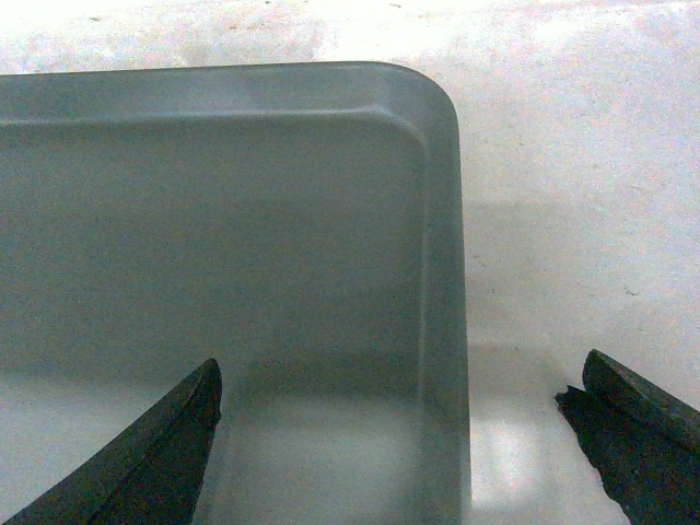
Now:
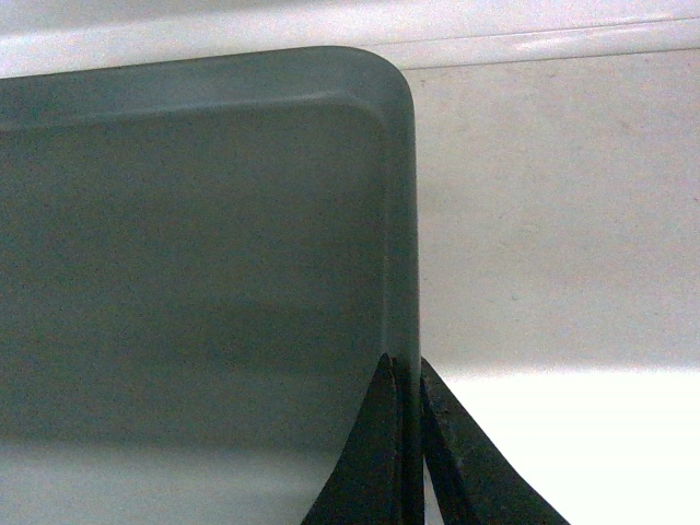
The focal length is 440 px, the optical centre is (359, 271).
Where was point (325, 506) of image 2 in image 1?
on the gripper
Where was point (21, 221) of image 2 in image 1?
out of view
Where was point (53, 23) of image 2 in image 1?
out of view
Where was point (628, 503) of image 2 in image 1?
out of view
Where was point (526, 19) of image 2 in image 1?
out of view
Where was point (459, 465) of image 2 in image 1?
on the gripper
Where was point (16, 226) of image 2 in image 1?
out of view
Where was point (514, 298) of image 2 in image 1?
[619, 278]
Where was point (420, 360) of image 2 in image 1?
on the gripper
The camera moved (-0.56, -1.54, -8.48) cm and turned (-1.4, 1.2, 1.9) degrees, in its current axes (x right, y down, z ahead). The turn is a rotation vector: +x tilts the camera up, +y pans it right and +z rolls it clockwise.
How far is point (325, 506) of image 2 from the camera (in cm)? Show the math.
Match in image 1: it moves with the camera, so can't triangulate
Depth ≈ 6.2 cm
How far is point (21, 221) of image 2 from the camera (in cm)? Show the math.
Match in image 1: out of view, so can't triangulate
Depth ≈ 15.6 cm
